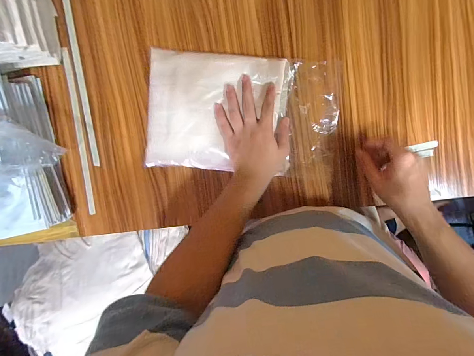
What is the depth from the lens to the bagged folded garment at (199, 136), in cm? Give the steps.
Opposite edges: (147, 106), (338, 119)
True size across the line of sight ~ 35.0 cm
Size in the image = sqrt((338 - 147)**2 + (119 - 106)**2) = 191 px
Focal length ~ 270 px
Depth = focal length * true size / size in the image = 270 * 35.0 / 191 = 49.5 cm
